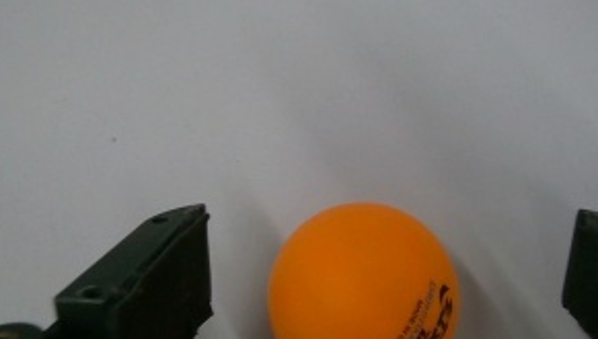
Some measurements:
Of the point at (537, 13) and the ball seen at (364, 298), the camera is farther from the point at (537, 13).
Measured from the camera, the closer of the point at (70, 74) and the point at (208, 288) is the point at (208, 288).
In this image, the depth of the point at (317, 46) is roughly 15 centimeters.
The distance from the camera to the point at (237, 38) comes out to 15 centimeters.
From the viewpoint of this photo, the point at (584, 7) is 14 centimeters away.
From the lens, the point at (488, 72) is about 14 centimeters away.
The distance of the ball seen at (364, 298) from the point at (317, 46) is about 9 centimeters.
